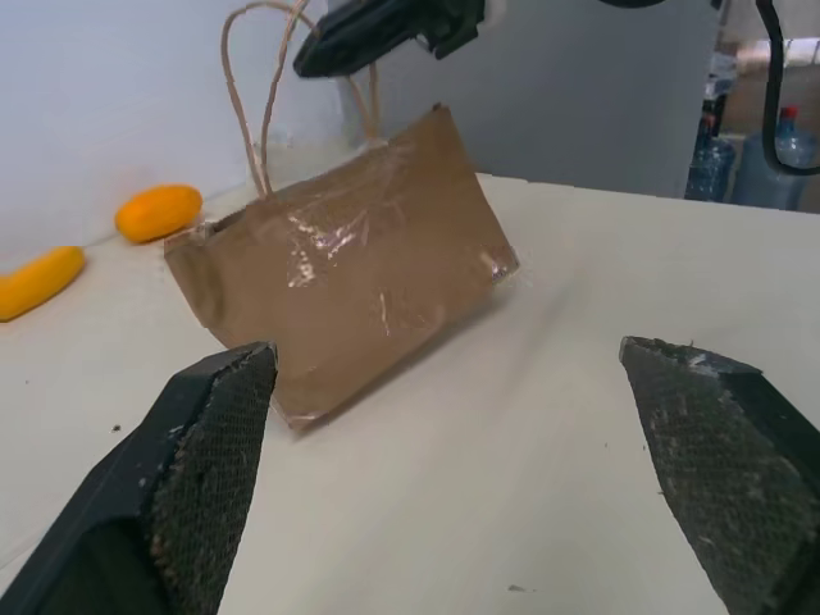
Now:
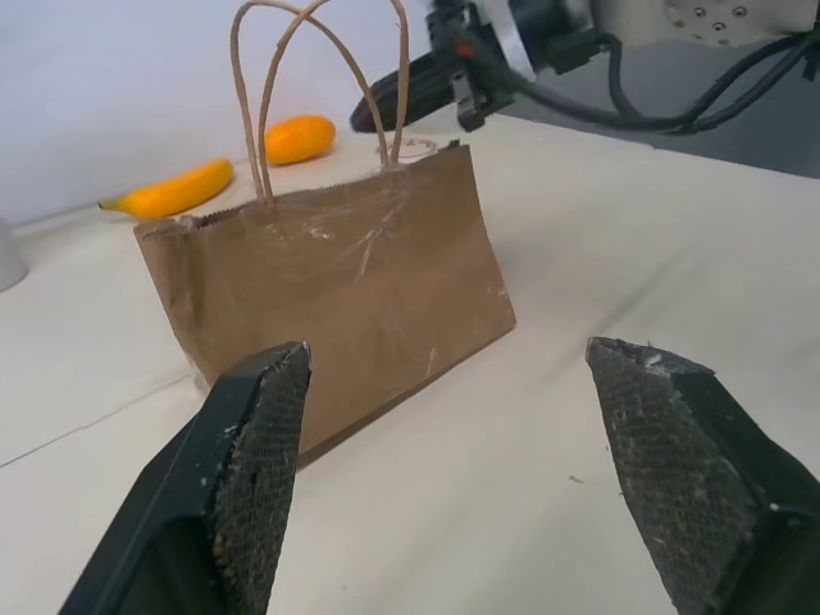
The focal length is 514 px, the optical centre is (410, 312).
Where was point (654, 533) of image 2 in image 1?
on the gripper
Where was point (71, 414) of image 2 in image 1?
out of view
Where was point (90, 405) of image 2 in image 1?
out of view
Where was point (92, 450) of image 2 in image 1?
out of view
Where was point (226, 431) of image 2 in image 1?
on the gripper
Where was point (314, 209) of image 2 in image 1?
moved
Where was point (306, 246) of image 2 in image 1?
moved
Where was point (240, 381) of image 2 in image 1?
on the gripper
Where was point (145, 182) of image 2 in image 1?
out of view
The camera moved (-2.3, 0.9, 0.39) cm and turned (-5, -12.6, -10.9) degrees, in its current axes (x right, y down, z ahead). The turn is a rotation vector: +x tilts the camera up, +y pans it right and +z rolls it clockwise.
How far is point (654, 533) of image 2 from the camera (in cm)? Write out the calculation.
Match in image 1: it moves with the camera, so can't triangulate
Depth ≈ 7.7 cm
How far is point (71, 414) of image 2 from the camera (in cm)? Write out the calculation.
Match in image 1: out of view, so can't triangulate
Depth ≈ 31.9 cm
